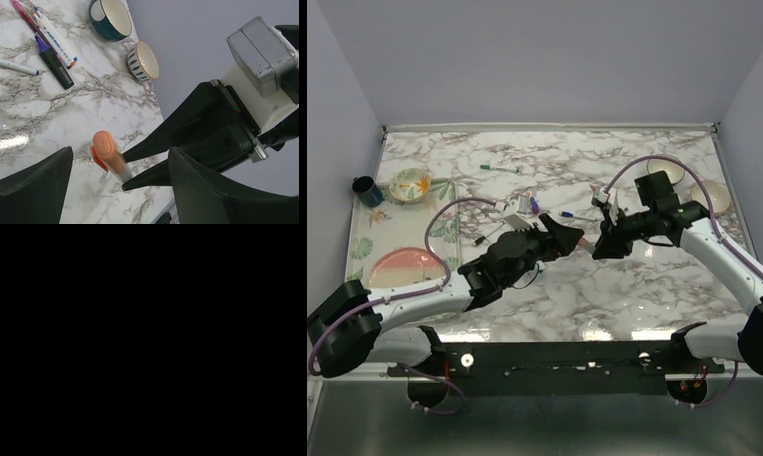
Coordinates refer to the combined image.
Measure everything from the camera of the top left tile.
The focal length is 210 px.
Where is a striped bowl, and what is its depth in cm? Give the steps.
Location: (144, 60)
Edges: (134, 45), (148, 79)
Apparent size = sqrt((148 - 134)^2 + (79 - 45)^2) = 37 px
Actual size ≈ 9.6 cm
Depth = focal length * actual size / apparent size = 210 * 9.6 / 37 = 54.5 cm
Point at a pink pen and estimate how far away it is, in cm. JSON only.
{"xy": [29, 18], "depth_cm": 34.8}
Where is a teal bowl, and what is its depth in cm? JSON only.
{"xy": [110, 16], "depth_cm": 45.9}
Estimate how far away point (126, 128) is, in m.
0.504
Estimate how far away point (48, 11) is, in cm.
39.9
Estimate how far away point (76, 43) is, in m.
0.440
